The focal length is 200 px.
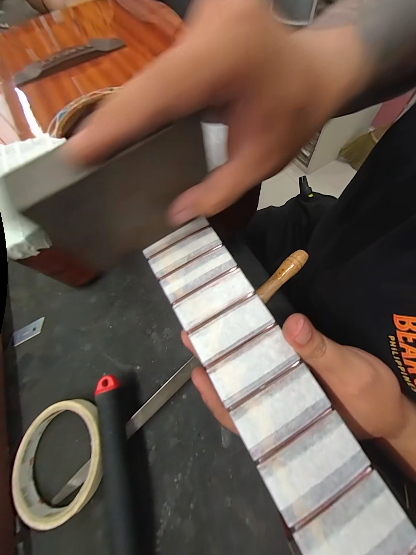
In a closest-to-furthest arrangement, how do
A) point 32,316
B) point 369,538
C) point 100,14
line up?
point 369,538, point 32,316, point 100,14

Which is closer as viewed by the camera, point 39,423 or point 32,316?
point 39,423

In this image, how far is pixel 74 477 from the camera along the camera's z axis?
0.188m

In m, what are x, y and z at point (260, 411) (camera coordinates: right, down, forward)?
(0.027, 0.070, 0.107)

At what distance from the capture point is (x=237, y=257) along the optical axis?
0.886 feet

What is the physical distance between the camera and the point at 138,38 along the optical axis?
288 millimetres

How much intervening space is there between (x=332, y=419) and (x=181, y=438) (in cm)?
15.5

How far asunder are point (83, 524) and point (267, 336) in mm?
241

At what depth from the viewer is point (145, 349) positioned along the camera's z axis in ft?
0.773

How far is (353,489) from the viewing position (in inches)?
3.68

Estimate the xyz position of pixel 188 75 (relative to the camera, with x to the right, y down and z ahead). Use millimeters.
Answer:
(-7, -77, 78)

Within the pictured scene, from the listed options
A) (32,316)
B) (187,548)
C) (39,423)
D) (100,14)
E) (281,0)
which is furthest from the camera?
(281,0)

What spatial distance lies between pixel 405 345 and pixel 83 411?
27.6 centimetres

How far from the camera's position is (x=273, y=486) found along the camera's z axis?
0.316 ft

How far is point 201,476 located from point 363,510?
14.3 cm

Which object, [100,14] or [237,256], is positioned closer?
[237,256]

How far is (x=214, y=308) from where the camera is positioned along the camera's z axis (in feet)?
0.427

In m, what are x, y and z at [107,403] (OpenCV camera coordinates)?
(-0.101, 0.125, 0.204)

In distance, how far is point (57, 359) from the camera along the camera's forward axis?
24.0 centimetres

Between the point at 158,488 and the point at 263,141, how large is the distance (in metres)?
0.284

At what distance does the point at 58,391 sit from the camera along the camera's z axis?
22.4 cm

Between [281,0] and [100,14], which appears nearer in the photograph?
[100,14]

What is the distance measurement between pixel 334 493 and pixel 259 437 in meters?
0.037
